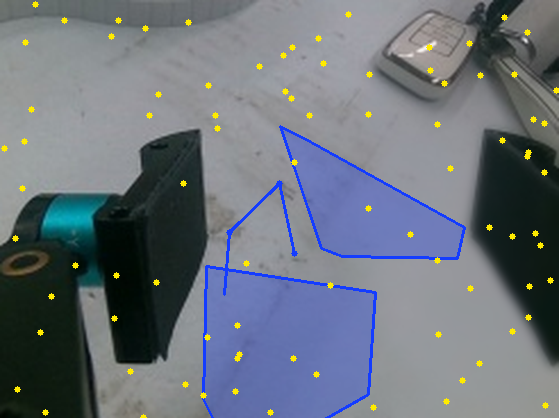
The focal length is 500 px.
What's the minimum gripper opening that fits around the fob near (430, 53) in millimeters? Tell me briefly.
The fob near (430, 53) measures 38 mm across.

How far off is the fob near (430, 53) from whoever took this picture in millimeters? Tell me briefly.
The estimated depth of the fob near (430, 53) from the camera is 261 mm.

